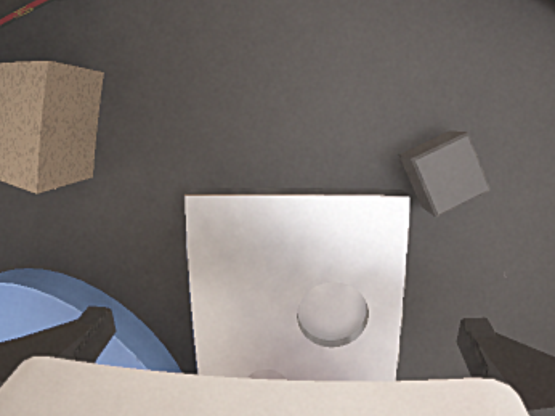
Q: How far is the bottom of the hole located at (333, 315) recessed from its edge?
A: 0.2 in
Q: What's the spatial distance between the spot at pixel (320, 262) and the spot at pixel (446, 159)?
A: 2.2 in
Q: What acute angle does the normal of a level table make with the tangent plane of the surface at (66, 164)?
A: 0 degrees
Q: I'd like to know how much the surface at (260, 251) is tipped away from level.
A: 0 degrees
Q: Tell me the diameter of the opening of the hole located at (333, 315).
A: 1.0 in
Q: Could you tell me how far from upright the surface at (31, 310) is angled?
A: 90 degrees
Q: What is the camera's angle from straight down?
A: 11 degrees
